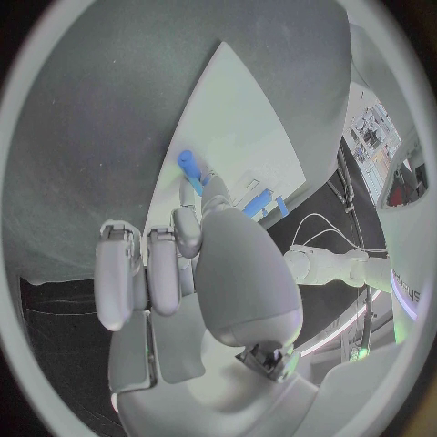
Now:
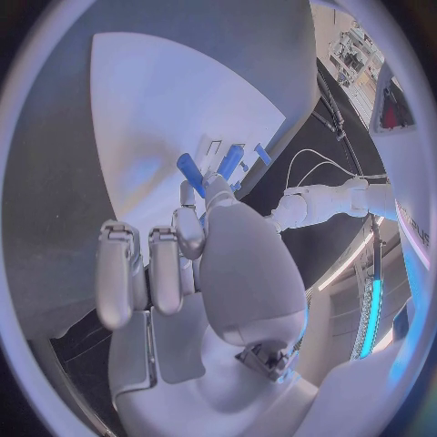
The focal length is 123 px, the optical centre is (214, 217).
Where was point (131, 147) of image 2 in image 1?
[200, 150]
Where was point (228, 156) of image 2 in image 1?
[259, 196]
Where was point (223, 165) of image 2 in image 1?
[253, 202]
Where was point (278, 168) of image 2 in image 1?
[287, 224]
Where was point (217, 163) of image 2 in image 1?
[249, 198]
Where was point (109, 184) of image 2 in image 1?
[166, 169]
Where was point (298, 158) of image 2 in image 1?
[307, 220]
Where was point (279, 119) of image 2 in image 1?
[301, 180]
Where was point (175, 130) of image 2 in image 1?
[233, 156]
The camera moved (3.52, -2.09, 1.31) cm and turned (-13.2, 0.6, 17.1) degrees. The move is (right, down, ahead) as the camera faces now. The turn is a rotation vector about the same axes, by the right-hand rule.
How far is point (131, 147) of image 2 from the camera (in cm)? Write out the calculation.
Match in image 1: (200, 150)
Lens distortion: too large to triangulate
Depth by eye ≈ 8.0 cm
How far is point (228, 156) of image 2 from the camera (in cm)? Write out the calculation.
Match in image 1: (259, 196)
Lens distortion: too large to triangulate
Depth by eye ≈ 16.5 cm
